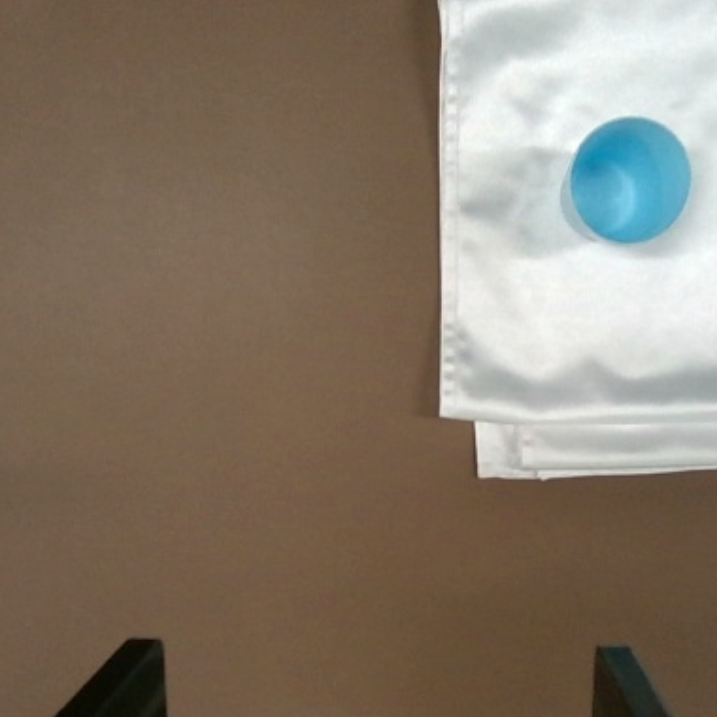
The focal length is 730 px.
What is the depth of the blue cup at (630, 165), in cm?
50.2
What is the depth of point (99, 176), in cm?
52.4
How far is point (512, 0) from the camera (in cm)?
48.9
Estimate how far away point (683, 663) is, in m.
0.58
